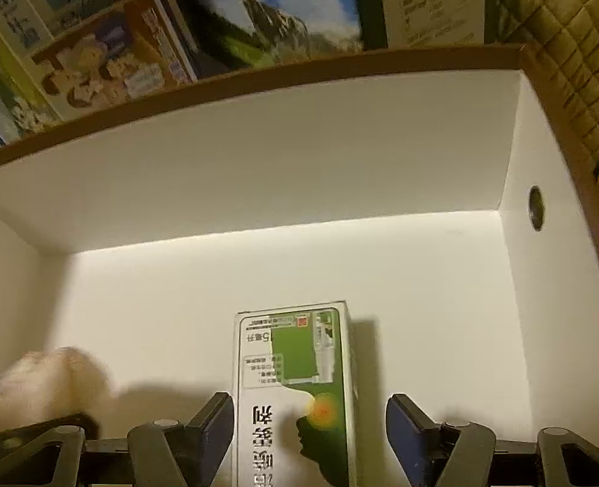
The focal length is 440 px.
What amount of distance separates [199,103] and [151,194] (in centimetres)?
7.9

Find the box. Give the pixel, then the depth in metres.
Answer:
[215, 179], 0.247 metres

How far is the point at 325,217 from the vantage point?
273mm

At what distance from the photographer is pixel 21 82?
1.022ft

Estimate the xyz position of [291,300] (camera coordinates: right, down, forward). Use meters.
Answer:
(-0.004, 0.032, 0.255)

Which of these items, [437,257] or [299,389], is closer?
[299,389]

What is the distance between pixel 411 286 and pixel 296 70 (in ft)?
0.426

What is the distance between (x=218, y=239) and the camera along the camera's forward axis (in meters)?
0.291

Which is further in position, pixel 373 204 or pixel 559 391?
pixel 373 204

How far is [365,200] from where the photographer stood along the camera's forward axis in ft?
0.844

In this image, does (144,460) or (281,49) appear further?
(281,49)

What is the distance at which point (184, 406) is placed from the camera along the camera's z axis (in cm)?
23.6

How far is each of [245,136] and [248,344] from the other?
0.332 ft

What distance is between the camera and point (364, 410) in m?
0.212

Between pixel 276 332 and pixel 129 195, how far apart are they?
0.410 feet

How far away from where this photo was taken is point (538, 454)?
0.241 feet

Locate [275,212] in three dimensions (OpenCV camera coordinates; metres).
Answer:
(-0.015, -0.018, 0.272)

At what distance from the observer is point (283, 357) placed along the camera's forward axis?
8.11 inches
